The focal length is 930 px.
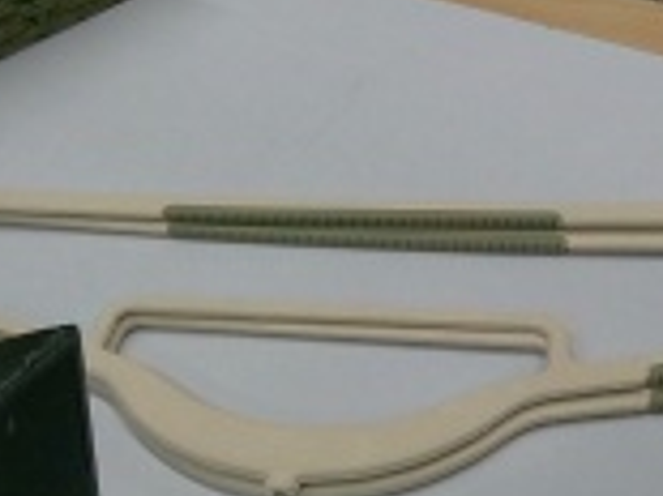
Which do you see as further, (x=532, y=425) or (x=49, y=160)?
(x=49, y=160)

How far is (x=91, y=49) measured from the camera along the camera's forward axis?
1.627ft

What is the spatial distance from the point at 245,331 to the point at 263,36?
0.219m

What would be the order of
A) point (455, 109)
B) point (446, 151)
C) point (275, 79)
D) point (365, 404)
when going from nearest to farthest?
point (365, 404) → point (446, 151) → point (455, 109) → point (275, 79)

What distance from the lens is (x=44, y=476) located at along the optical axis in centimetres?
8.3

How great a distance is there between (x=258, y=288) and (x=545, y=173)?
122 millimetres

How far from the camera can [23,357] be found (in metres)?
0.085

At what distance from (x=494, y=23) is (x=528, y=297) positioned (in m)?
0.205

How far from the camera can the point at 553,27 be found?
50.2 centimetres

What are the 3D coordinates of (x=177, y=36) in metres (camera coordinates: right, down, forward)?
(-0.077, -0.108, 0.495)

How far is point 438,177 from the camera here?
1.213 feet

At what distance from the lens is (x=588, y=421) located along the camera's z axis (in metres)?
0.264

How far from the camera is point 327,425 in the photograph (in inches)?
10.82

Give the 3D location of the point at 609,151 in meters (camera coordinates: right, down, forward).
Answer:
(0.113, -0.039, 0.369)

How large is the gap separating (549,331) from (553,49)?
19.6 centimetres

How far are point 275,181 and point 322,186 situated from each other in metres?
0.020

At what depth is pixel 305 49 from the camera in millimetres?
469

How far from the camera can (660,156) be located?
0.363m

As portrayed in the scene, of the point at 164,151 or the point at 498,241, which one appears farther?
the point at 164,151

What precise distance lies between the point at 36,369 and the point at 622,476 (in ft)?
0.661

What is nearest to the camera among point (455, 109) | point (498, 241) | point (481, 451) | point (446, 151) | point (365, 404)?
point (481, 451)

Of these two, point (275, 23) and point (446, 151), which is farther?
point (275, 23)

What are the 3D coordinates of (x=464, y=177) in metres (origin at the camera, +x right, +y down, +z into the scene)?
(0.053, -0.028, 0.367)
